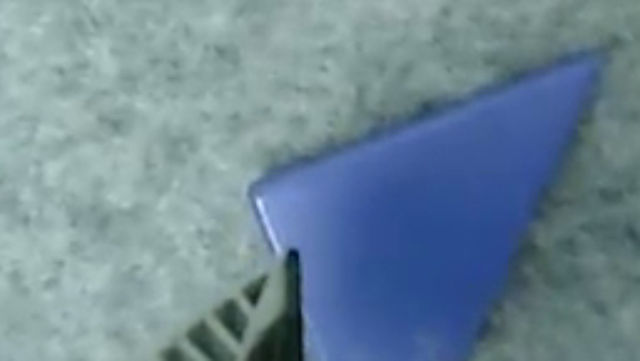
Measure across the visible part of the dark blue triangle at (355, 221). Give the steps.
True span ~ 3.4 cm
Edges: (262, 178), (501, 289)
Span in the image = sqrt((501 - 262)**2 + (289 - 178)**2) = 264 px
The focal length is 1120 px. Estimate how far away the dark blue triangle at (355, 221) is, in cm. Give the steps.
Distance from the camera = focal length * true span / span in the image = 1120 * 3.4 / 264 = 14.4 cm
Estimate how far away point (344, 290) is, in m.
0.144
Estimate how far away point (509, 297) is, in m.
0.153
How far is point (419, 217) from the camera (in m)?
0.144
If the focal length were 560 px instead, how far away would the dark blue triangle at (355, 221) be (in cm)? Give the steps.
Distance from the camera = focal length * true span / span in the image = 560 * 3.4 / 264 = 7.2 cm
